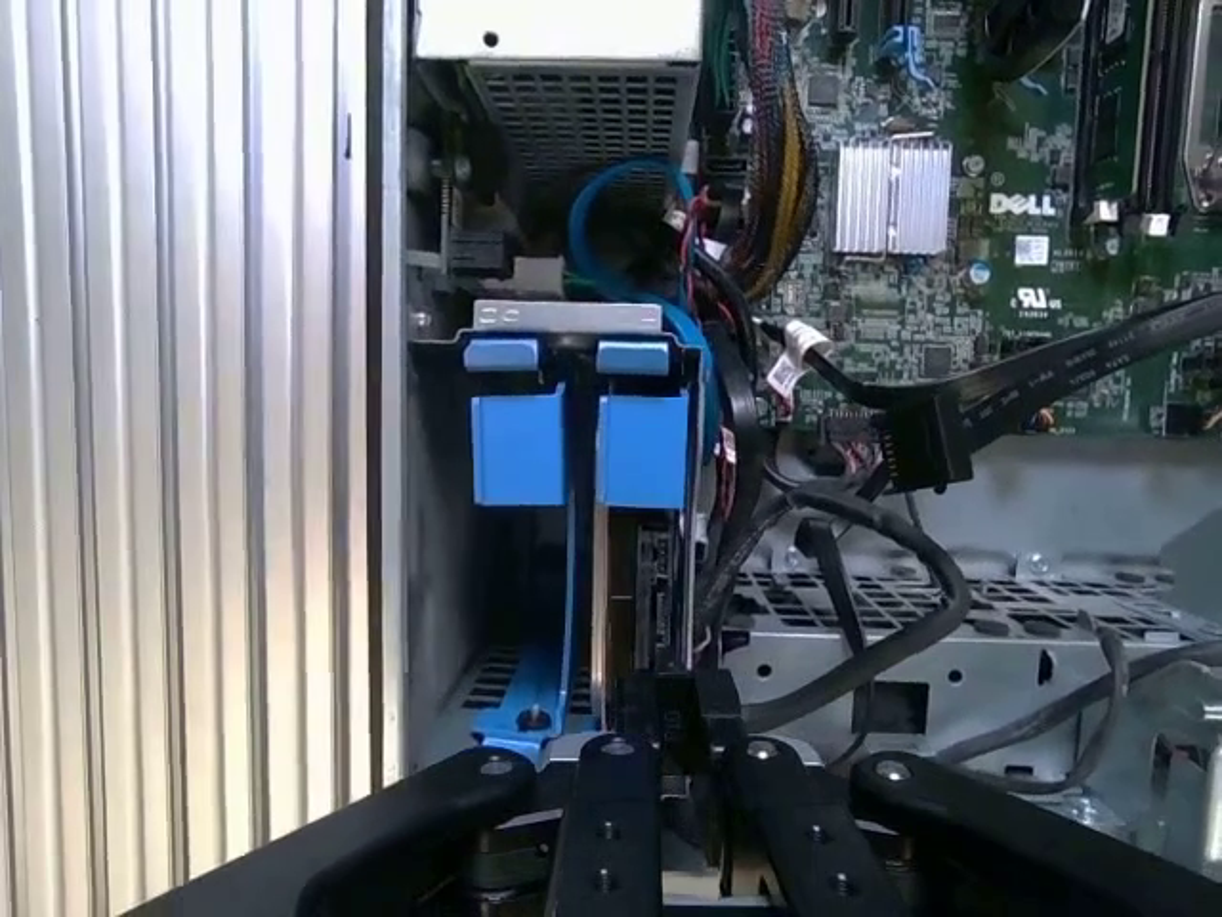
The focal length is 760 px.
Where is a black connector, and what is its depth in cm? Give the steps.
Pixel: (927, 447)
Endpoints: (914, 403), (937, 486)
Apparent size = sqrt((937 - 914)**2 + (486 - 403)**2) = 86 px
Real size ~ 1.3 cm
Depth = focal length * real size / apparent size = 760 * 1.3 / 86 = 11.5 cm
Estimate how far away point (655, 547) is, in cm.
18.4
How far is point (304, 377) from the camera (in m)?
0.334
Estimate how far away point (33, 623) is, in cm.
34.6
